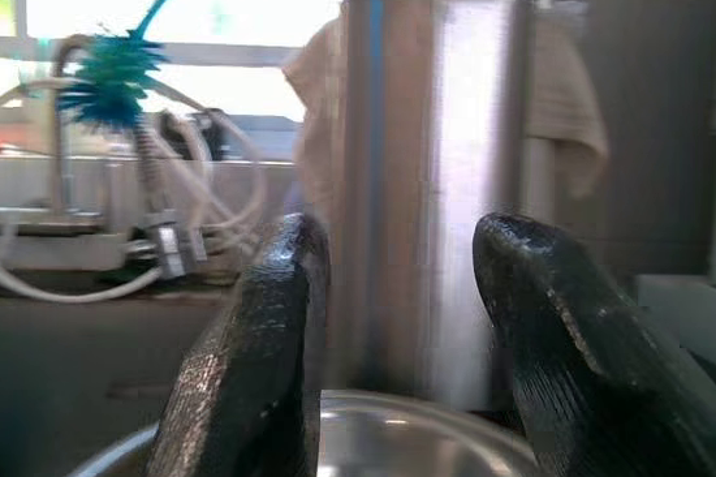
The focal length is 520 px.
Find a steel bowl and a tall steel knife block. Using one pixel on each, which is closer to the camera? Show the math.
Steel bowl: pixel (396, 455), depth: about 19.6 cm
Tall steel knife block: pixel (428, 127), depth: about 29.9 cm
Depths: 19.6 < 29.9
Answer: steel bowl
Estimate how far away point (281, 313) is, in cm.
6.4
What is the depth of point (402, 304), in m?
0.31
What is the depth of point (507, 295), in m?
0.08
